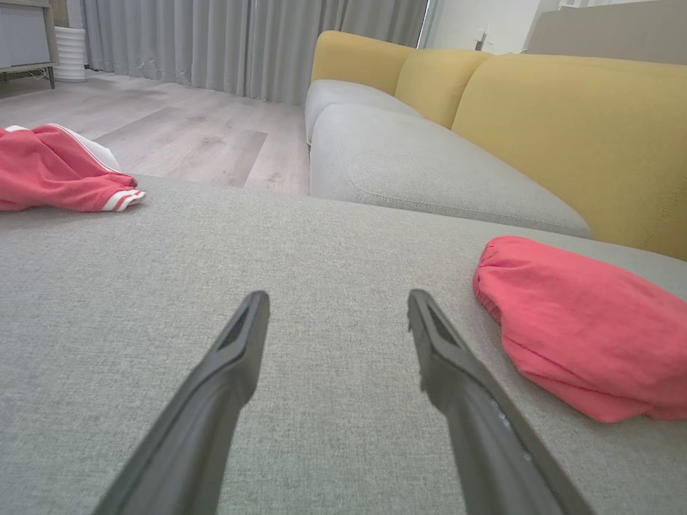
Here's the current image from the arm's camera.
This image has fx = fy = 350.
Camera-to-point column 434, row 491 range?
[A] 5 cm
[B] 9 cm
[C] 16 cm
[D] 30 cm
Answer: [C] 16 cm
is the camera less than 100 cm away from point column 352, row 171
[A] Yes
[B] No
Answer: [A] Yes
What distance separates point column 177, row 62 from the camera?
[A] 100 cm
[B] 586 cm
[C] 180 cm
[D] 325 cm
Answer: [D] 325 cm
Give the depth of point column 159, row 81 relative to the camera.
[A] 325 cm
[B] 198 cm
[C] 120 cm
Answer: [A] 325 cm
